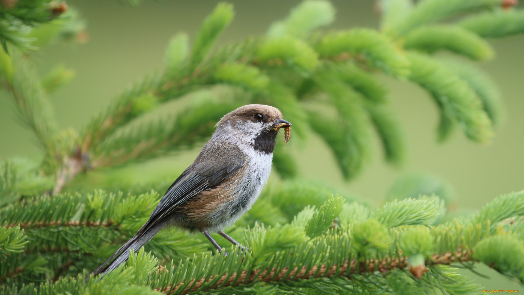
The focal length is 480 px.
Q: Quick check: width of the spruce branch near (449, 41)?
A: 15 millimetres wide.
